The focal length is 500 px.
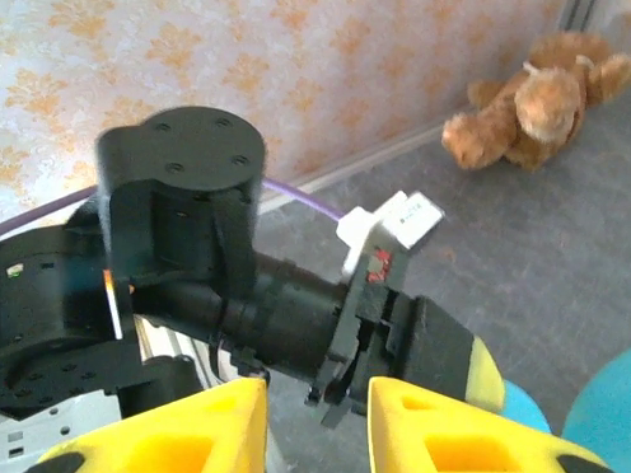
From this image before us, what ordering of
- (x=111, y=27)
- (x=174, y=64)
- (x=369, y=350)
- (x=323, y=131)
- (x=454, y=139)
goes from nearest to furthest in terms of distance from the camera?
(x=369, y=350)
(x=111, y=27)
(x=174, y=64)
(x=454, y=139)
(x=323, y=131)

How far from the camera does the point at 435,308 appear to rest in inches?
10.58

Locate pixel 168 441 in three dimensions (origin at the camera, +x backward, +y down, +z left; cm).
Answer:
(-7.3, 3.0, 2.1)

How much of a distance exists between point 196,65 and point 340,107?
0.223 m

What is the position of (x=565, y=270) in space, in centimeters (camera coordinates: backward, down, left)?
(-57.1, 3.9, -28.8)

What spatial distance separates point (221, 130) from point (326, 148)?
52.9 centimetres

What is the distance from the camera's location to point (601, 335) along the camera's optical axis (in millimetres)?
523

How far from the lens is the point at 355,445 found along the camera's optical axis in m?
0.480

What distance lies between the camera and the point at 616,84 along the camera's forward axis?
0.588m

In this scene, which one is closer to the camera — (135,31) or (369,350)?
(369,350)

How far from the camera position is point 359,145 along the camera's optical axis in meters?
0.768

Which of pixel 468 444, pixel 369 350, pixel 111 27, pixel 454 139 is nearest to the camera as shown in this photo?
pixel 468 444

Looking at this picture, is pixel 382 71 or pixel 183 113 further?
pixel 382 71

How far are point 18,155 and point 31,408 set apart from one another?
1.226ft

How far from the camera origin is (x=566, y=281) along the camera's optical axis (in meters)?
0.562

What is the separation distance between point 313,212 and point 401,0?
0.950ft

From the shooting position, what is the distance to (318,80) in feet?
2.093

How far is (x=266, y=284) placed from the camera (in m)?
0.251

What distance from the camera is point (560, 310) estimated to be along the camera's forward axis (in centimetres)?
54.2

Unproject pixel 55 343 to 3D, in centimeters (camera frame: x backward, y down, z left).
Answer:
(-21.4, 4.6, 11.1)

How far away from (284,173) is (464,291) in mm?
315

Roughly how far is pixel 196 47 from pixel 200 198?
389mm
